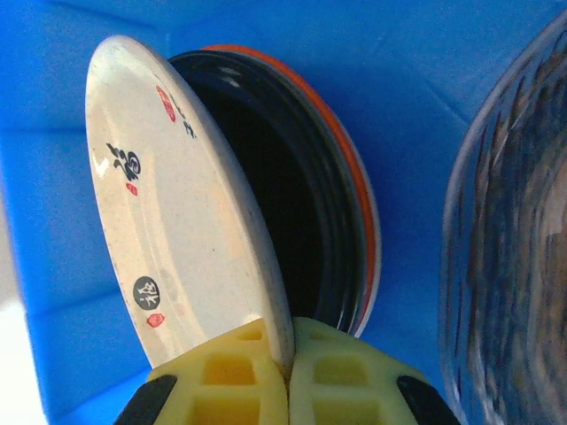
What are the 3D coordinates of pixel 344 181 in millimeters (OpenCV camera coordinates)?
(19, -9, 104)

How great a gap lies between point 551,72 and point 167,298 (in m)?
0.168

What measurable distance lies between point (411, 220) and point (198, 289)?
0.092 m

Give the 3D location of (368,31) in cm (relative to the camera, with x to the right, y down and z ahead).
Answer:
(3.2, -6.6, 12.6)

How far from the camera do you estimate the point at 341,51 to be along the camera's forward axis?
13.5 cm

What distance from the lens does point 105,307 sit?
20.4cm

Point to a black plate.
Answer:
(283, 212)

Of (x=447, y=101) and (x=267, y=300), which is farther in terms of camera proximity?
(x=447, y=101)

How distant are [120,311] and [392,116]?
18.7 centimetres

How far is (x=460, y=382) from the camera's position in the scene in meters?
0.123

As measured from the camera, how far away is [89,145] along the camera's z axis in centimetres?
16.3

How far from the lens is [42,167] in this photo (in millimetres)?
173

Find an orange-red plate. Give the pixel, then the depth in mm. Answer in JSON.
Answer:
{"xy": [359, 190], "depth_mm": 108}

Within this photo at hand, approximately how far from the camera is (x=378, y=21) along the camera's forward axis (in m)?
0.123

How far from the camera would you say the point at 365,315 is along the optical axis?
12.0 centimetres

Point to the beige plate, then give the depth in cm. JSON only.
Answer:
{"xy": [177, 221], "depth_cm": 14.8}

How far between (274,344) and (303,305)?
0.134ft

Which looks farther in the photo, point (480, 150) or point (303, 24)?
point (303, 24)

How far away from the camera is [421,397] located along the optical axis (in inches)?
2.23
